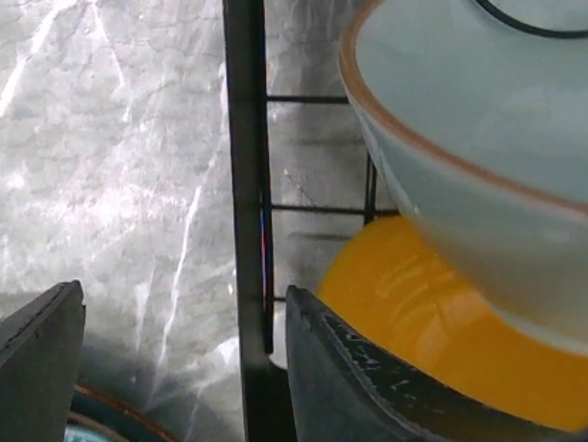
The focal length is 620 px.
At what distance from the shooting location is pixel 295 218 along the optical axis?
225mm

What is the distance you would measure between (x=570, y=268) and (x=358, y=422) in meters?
0.042

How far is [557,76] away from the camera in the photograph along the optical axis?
167mm

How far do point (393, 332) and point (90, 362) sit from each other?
0.147 m

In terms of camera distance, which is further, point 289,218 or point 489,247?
point 289,218

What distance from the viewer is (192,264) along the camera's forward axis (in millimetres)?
236

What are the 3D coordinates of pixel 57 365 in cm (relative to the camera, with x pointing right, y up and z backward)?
(-4.7, -2.9, -11.8)

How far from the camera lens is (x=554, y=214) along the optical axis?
92mm

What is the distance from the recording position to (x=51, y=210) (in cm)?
22.8

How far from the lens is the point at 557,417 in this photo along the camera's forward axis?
17.4 centimetres

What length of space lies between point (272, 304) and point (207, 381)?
2.02 inches

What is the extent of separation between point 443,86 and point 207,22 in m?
0.081

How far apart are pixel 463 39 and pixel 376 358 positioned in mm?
97

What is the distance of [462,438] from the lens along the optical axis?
65mm

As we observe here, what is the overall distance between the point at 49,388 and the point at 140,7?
0.130 m

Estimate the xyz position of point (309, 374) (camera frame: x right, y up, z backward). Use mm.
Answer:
(3, -28, -115)

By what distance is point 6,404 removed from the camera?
88 millimetres

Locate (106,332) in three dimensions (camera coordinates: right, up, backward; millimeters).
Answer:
(-80, -48, -254)

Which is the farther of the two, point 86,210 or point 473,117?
point 86,210

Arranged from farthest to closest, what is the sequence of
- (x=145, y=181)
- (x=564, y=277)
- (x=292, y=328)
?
1. (x=145, y=181)
2. (x=292, y=328)
3. (x=564, y=277)

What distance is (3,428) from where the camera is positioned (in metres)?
0.087

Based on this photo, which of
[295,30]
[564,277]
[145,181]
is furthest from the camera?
[145,181]
